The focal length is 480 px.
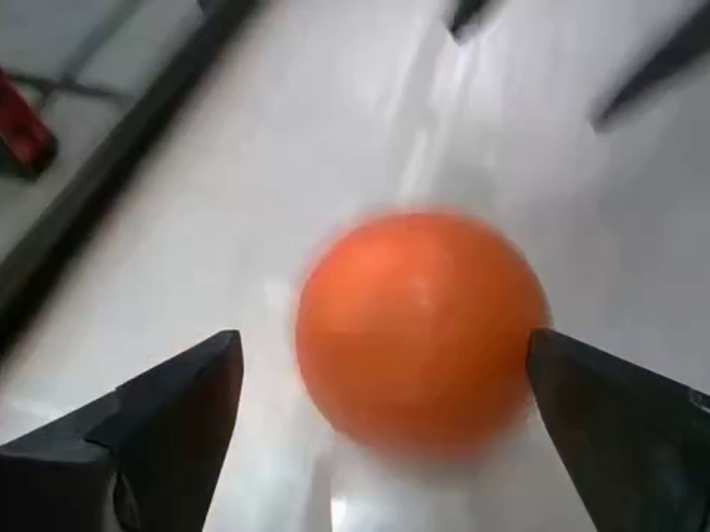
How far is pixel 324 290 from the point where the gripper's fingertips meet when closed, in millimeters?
28

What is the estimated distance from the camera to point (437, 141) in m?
0.236

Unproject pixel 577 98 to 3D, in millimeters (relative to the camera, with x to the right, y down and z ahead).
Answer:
(112, -84, 243)

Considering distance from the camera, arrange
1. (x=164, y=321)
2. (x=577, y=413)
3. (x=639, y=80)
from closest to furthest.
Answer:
(x=577, y=413)
(x=639, y=80)
(x=164, y=321)

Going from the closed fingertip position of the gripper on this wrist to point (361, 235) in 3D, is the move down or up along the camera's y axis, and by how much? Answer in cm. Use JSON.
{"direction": "up", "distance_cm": 2.8}

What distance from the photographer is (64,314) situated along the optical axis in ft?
0.658

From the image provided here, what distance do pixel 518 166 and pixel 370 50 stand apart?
4.54 inches

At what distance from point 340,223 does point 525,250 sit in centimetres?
7.9

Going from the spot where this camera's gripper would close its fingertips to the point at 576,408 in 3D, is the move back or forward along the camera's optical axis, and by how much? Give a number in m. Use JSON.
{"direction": "back", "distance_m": 0.021}

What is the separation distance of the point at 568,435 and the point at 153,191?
211mm

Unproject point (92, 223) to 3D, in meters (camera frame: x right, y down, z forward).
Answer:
(-0.124, -0.020, 0.221)

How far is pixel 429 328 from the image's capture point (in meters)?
0.113

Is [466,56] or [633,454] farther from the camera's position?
[466,56]

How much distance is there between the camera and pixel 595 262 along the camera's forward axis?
194 millimetres

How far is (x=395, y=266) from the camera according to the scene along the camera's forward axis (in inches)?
4.77

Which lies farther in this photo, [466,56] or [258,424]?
[466,56]

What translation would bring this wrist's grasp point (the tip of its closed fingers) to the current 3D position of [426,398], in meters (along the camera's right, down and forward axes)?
(0.010, 0.011, 0.003)

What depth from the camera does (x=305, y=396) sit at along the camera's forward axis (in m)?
0.175

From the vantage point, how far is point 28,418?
0.582 ft

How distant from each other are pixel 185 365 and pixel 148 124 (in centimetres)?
19.4

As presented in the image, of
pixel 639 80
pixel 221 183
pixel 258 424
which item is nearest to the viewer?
pixel 639 80

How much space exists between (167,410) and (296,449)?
0.104 metres

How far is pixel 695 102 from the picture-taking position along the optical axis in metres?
0.235

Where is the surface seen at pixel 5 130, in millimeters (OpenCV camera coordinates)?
(-949, -367, 1260)

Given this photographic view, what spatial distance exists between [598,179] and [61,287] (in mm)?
244

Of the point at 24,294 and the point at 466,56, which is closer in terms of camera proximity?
the point at 24,294

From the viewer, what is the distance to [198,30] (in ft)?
0.888
